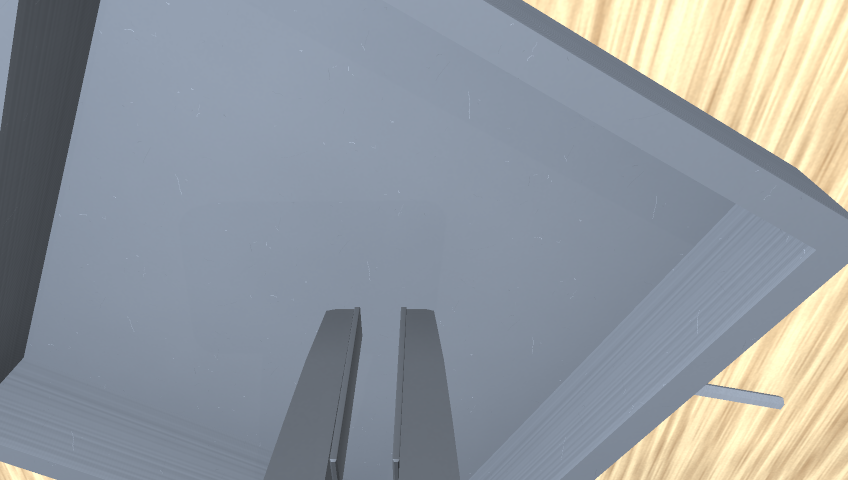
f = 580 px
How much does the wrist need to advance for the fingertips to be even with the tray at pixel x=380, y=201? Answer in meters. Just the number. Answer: 0.021
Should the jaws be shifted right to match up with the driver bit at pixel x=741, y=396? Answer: Yes
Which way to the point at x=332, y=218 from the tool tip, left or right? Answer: left
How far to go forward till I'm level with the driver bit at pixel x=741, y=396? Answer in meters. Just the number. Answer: 0.017
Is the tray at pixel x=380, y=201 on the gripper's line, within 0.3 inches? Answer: No
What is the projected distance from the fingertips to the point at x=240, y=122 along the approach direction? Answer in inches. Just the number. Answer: 0.9
